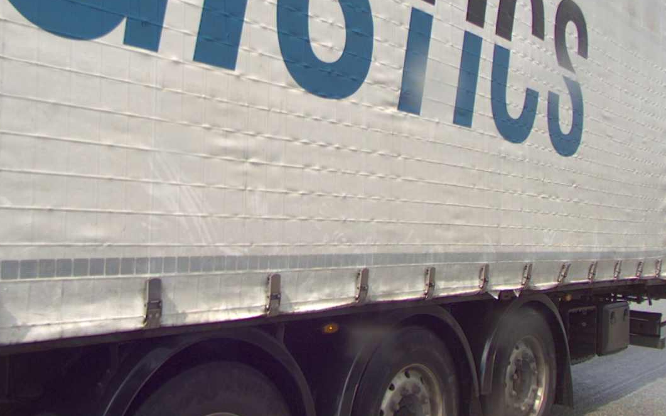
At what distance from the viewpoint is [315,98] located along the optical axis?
2.63 metres

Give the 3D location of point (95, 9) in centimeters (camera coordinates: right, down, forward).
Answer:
(-70, -57, 178)

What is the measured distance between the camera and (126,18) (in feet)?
6.12

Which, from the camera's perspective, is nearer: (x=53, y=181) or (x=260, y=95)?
(x=53, y=181)

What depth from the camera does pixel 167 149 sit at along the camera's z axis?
6.38 feet

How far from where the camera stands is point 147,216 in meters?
1.96

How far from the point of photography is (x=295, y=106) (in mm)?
2501

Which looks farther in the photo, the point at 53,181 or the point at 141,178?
the point at 141,178

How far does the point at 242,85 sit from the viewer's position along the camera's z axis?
2280mm

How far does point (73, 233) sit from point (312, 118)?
1190 millimetres

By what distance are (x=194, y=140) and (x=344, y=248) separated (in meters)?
0.83

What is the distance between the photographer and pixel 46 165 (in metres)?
1.66

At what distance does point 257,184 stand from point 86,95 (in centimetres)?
81

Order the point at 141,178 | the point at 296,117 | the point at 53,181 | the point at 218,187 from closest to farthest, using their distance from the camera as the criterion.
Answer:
the point at 53,181 < the point at 141,178 < the point at 218,187 < the point at 296,117

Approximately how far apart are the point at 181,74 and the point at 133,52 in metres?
0.19

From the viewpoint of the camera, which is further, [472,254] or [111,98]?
[472,254]

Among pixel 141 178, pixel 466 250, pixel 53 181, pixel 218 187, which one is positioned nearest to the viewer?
pixel 53 181

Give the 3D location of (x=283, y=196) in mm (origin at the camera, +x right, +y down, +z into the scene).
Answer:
(-197, -46, 2446)

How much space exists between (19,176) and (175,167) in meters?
0.52

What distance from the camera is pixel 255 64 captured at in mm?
2327

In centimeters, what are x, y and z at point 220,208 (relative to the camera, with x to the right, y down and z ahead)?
(-40, 0, 221)

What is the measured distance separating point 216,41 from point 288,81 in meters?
0.42

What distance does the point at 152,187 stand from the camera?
198cm
